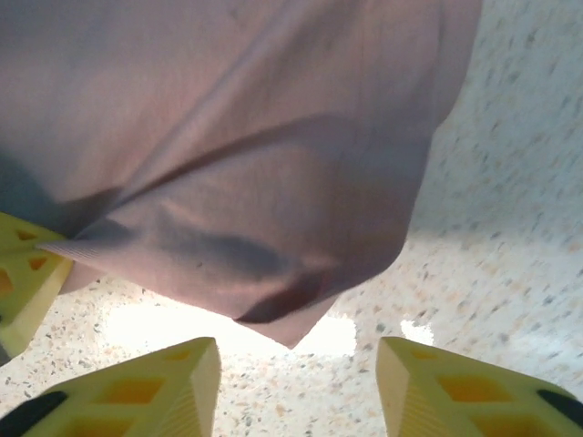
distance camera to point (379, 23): 5.0 inches
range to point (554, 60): 4.9 inches
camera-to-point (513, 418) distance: 2.3 inches
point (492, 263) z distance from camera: 5.5 inches
